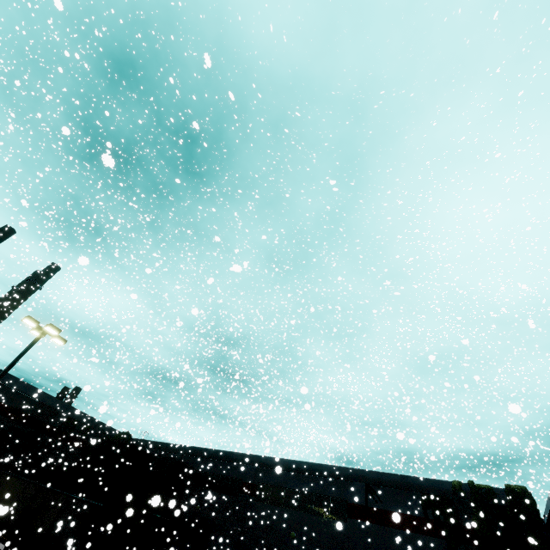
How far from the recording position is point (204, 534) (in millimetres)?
26609

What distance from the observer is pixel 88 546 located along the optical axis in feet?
37.3

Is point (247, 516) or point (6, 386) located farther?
point (6, 386)

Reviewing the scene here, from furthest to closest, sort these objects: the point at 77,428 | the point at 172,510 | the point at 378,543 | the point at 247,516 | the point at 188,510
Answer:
the point at 77,428 → the point at 188,510 → the point at 247,516 → the point at 172,510 → the point at 378,543

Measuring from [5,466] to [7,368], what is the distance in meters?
25.1

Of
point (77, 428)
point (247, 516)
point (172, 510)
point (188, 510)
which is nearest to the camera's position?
point (172, 510)

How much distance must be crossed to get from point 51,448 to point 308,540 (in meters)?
30.2

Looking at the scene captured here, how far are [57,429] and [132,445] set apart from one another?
16311 mm

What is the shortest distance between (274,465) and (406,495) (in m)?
12.2

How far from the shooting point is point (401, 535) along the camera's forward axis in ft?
65.8

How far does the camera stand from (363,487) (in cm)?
2294

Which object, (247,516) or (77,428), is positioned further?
(77,428)

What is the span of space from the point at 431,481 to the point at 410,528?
140 inches

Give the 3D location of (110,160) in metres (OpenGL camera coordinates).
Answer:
(-1.96, 1.36, -3.27)

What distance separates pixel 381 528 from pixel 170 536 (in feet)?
54.5

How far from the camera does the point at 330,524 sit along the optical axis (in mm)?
22391

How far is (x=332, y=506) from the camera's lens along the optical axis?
23.3 meters

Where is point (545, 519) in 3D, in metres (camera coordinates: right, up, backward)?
(34.67, -31.37, -35.28)

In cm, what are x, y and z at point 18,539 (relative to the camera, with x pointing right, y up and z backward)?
(-1557, -1604, -1669)

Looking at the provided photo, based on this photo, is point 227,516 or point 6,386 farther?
point 6,386

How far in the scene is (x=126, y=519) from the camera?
19391 mm

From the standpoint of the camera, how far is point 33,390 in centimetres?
3131

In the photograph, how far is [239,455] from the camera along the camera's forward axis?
3003 cm
